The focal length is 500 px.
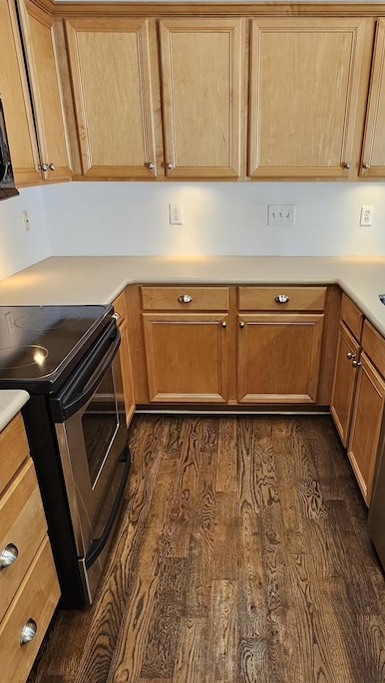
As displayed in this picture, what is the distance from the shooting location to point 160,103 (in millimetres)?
2585

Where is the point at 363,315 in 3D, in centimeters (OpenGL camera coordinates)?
(74, 11, -211)

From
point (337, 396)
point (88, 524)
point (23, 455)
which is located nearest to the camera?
point (23, 455)

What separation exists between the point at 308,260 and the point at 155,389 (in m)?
1.17

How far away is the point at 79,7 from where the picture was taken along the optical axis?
2488 millimetres

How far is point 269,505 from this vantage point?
2.18 metres

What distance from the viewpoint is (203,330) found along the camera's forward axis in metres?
2.71

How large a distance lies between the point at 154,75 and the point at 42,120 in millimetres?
590

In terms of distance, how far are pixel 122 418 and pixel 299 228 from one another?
1569 millimetres

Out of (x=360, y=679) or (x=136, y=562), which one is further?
(x=136, y=562)

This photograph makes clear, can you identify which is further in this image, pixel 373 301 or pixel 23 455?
pixel 373 301

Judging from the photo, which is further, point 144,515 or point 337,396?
point 337,396

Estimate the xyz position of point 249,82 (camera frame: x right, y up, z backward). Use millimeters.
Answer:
(288, 1252, -2520)

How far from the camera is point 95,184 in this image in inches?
118

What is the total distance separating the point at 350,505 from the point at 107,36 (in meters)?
2.48

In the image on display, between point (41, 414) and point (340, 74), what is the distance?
2145 mm

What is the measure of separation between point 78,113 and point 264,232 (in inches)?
46.0

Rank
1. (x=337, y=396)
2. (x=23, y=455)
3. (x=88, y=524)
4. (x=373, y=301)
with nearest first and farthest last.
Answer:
(x=23, y=455)
(x=88, y=524)
(x=373, y=301)
(x=337, y=396)

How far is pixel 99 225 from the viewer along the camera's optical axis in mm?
3071

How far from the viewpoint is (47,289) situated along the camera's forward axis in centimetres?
239

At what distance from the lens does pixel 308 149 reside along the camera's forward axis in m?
2.58

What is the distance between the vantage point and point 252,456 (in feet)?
8.34

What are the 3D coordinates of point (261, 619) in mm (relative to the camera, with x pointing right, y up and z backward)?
(241, -971, -1635)
